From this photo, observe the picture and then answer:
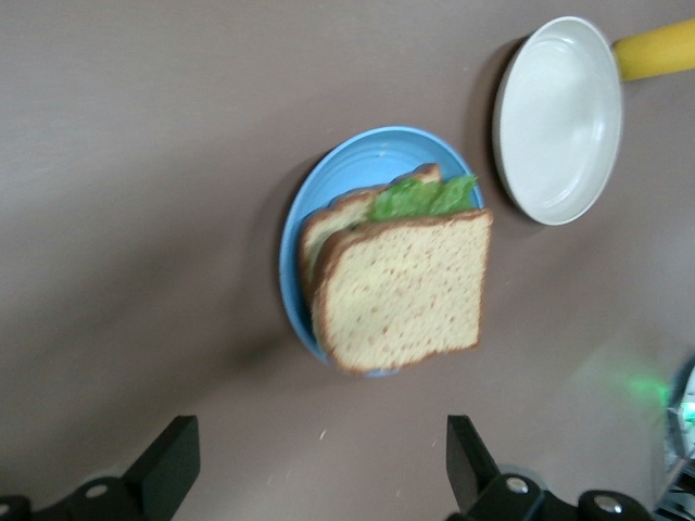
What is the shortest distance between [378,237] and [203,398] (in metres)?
0.171

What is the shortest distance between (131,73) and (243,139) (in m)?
0.074

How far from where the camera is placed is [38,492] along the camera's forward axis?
25.7 centimetres

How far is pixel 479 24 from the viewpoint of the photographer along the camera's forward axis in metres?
0.377

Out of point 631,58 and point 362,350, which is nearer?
point 362,350

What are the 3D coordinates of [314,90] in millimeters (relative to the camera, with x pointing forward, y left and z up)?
(307, 27, 128)

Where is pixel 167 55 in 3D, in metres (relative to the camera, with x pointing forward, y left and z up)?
(0.253, 0.111, 0.127)

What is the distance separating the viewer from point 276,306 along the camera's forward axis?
0.321m

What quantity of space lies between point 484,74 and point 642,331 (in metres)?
0.515

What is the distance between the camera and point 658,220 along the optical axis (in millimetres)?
624

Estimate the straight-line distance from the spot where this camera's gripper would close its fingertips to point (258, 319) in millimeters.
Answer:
164

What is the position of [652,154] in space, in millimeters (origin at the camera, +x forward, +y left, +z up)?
(577, -416, 153)

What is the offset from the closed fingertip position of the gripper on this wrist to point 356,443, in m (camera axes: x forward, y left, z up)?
(0.222, -0.015, -0.102)

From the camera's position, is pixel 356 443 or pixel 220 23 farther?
pixel 356 443

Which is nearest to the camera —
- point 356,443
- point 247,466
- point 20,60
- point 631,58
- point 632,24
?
point 20,60

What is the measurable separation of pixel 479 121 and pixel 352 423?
1.007ft

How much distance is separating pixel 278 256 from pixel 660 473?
92.5 centimetres

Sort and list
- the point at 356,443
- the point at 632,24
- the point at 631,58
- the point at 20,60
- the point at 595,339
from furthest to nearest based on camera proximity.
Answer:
the point at 595,339
the point at 632,24
the point at 631,58
the point at 356,443
the point at 20,60

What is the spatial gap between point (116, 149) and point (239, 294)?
12.1cm

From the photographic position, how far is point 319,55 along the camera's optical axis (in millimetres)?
305

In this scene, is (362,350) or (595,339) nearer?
(362,350)

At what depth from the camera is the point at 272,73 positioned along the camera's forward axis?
28.9cm

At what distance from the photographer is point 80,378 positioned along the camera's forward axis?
258 mm

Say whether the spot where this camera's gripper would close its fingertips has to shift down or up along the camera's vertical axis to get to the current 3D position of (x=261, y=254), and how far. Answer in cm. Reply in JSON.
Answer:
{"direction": "up", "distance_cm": 7.0}

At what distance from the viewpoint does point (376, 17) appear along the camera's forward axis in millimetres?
323

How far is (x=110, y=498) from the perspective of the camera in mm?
100

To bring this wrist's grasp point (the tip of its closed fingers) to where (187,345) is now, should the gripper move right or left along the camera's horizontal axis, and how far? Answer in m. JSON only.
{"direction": "left", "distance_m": 0.103}
